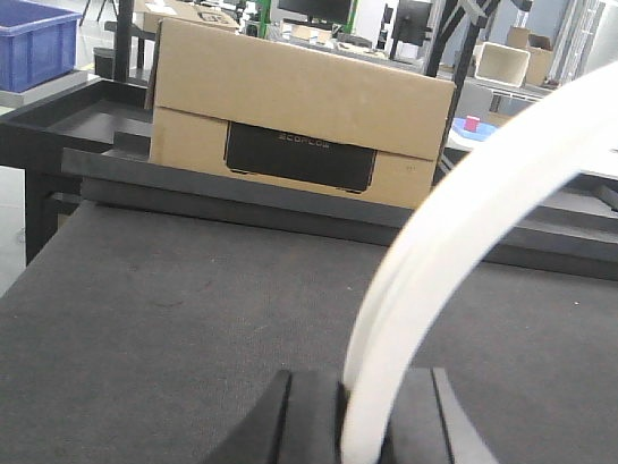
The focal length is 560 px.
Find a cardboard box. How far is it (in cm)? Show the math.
Position in the image: (288, 116)
Endpoints: (155, 89), (439, 149)
Span in the image = √((439 − 155)² + (149 − 89)²) = 290 px
True span ≈ 45.3 cm
Depth = focal length × true span ÷ span in the image = 560 × 45.3 ÷ 290 = 87.5 cm
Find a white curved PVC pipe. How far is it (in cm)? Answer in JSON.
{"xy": [583, 119], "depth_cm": 8.0}
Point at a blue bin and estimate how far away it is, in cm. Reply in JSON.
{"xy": [36, 33], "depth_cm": 138.2}
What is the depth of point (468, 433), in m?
0.088
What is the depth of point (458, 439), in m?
0.086
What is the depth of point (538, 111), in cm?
8.6
